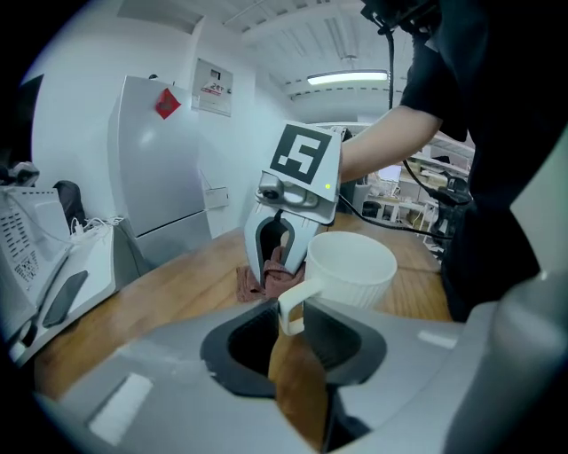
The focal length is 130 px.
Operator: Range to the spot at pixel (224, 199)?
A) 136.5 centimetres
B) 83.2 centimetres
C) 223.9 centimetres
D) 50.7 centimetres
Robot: A
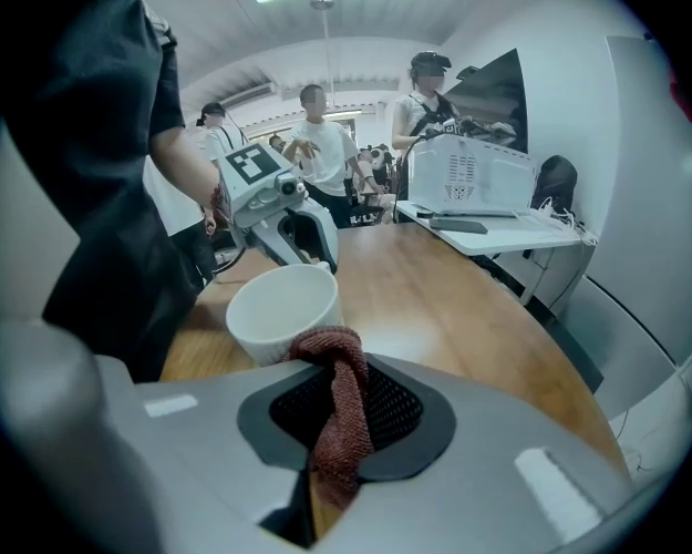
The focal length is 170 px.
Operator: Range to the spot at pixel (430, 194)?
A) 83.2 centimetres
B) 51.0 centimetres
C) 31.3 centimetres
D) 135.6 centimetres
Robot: B
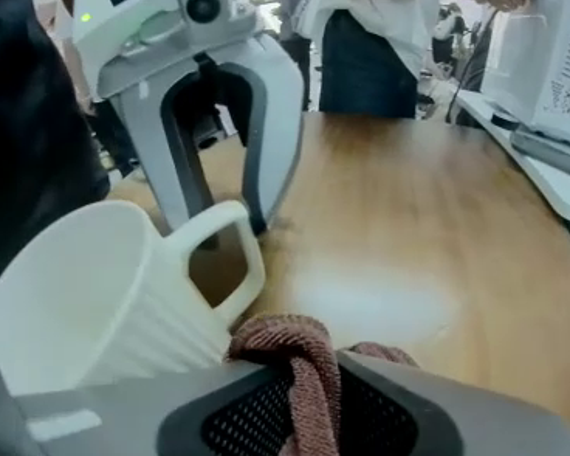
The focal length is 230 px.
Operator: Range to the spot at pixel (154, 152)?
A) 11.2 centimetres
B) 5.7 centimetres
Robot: A
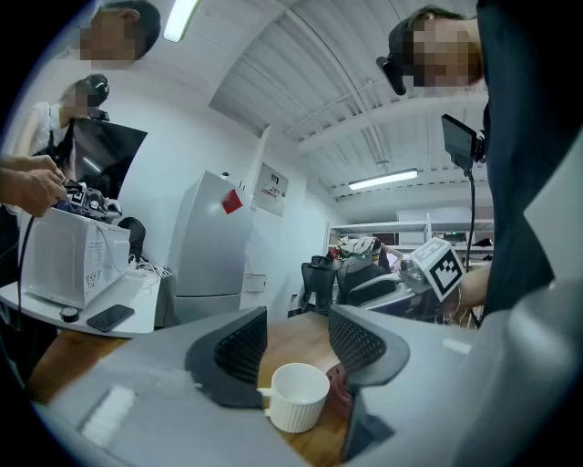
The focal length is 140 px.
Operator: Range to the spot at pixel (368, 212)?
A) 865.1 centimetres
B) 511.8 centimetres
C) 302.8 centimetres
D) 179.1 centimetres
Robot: C
